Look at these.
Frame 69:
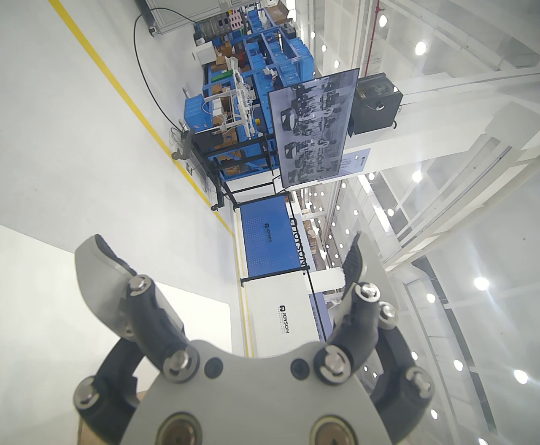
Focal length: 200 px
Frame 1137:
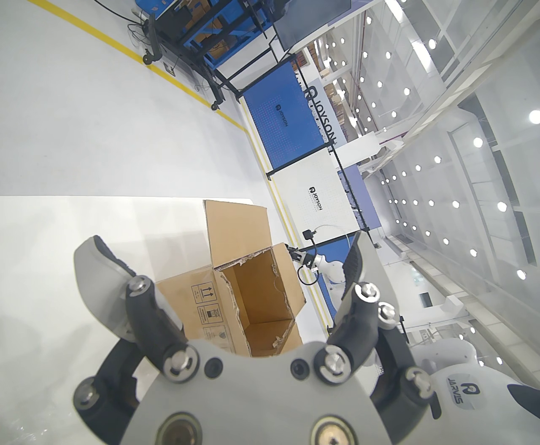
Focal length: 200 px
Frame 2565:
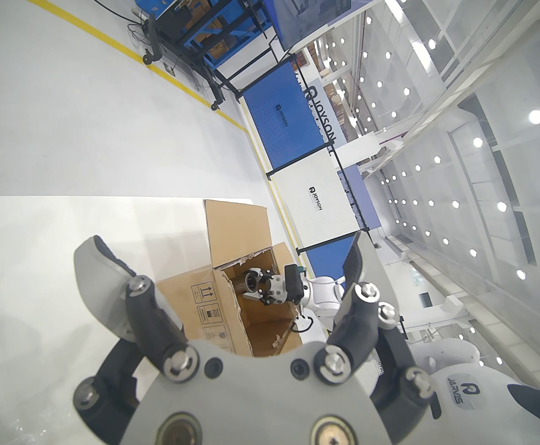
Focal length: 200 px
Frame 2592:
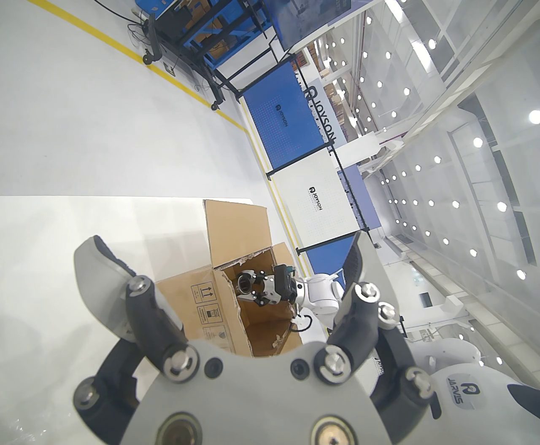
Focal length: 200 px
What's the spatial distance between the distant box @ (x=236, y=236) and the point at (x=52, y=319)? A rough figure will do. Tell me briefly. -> Best guess: 30 cm.
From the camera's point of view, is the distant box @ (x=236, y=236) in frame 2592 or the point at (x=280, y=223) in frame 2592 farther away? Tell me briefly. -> the point at (x=280, y=223) in frame 2592
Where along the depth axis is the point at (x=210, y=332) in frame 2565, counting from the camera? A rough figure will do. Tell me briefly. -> 34 cm or so.
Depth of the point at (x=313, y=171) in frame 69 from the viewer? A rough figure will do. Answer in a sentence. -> It's roughly 271 cm from the lens.
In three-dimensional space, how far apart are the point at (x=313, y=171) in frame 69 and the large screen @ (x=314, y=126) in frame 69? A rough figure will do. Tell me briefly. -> Somewhere around 73 cm.
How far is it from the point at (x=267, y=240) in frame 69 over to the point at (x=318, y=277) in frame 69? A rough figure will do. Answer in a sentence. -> It's about 193 cm.
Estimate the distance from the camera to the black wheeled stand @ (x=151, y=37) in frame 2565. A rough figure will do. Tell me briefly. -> 159 cm or so.
